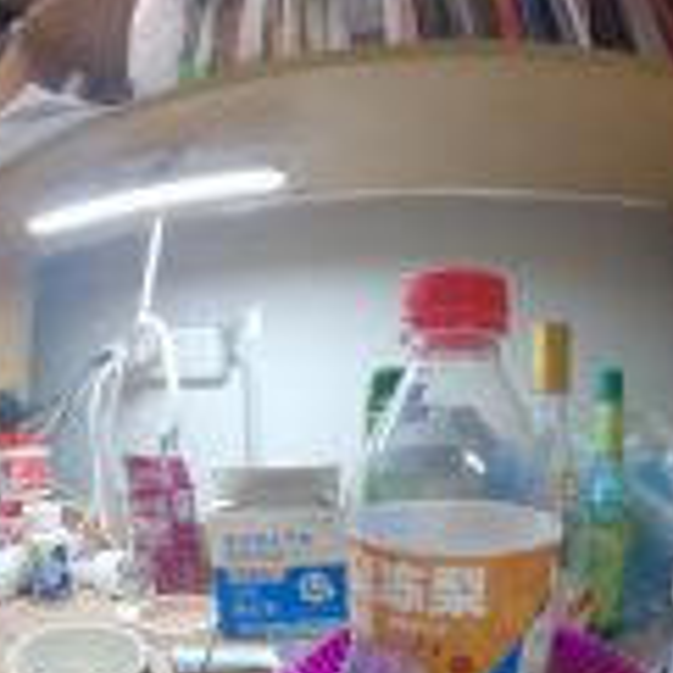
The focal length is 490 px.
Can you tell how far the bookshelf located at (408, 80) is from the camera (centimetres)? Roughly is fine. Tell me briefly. The camera is separated from the bookshelf located at (408, 80) by 33 cm.
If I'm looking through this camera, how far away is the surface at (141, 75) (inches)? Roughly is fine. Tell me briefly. Looking through the camera, the surface at (141, 75) is about 16 in away.
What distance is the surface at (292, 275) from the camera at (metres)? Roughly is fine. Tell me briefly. Seen from the camera, the surface at (292, 275) lies at a depth of 0.72 m.
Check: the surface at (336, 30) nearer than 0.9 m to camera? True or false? true
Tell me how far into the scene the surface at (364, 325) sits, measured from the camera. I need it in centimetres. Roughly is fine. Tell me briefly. From the viewpoint of this photo, the surface at (364, 325) is 68 cm away.
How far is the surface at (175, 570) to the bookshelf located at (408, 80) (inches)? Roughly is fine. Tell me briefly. The estimated distance from the bookshelf located at (408, 80) to the surface at (175, 570) is 21 in.
